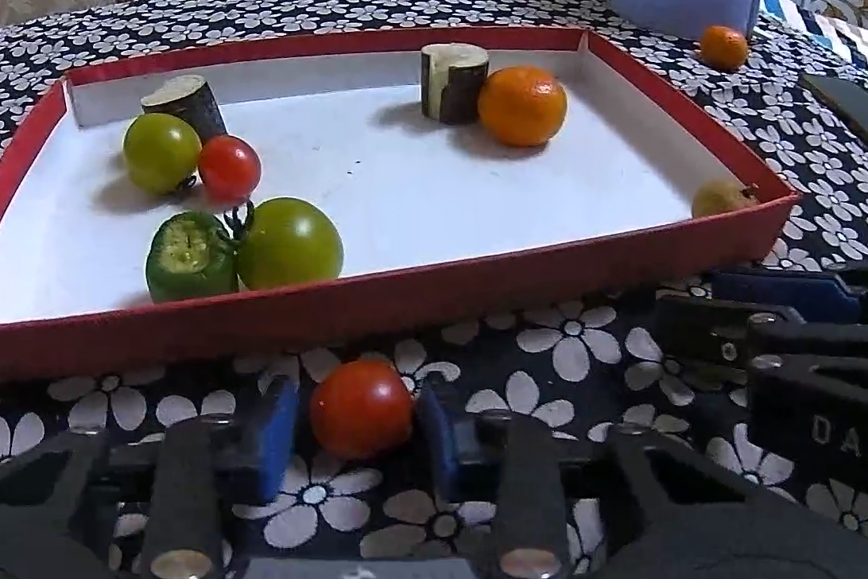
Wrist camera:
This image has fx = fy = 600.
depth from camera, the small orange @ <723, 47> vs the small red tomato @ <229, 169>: farther
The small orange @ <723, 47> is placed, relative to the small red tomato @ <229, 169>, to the right in this shot.
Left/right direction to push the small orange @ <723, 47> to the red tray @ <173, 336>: left.
